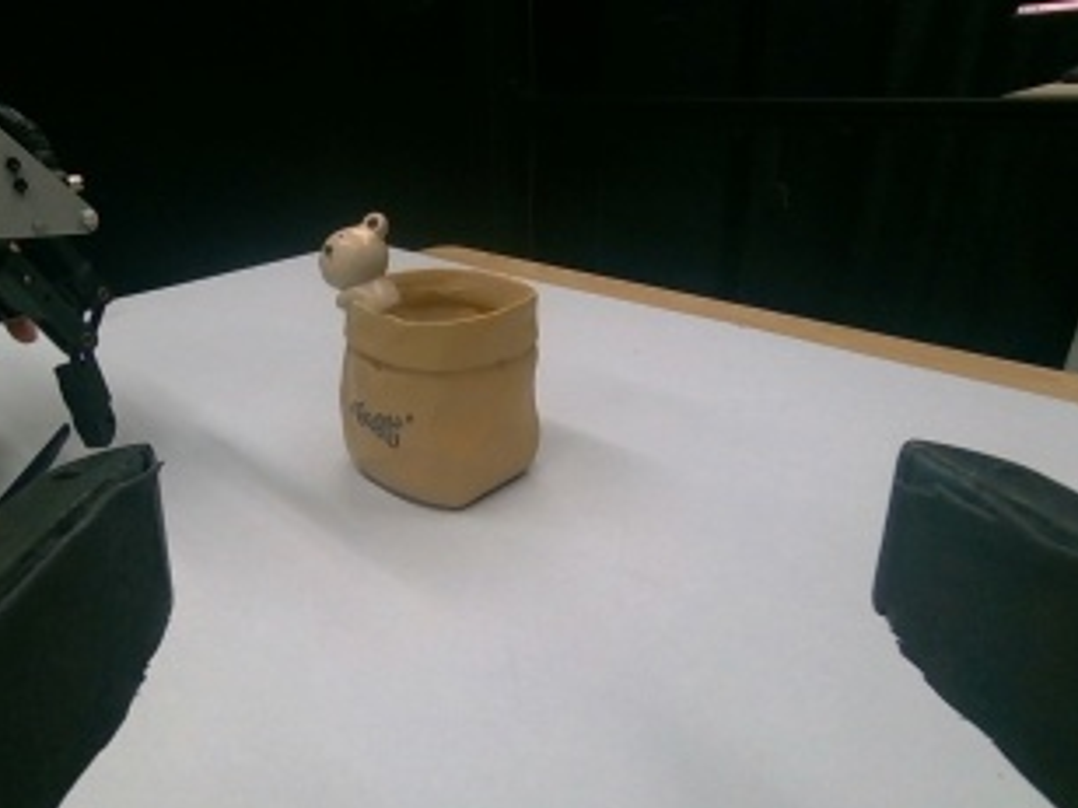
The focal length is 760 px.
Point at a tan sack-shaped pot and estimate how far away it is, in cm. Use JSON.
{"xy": [439, 397], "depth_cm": 28.0}
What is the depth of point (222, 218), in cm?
118.7
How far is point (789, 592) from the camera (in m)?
0.25
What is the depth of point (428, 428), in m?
0.29
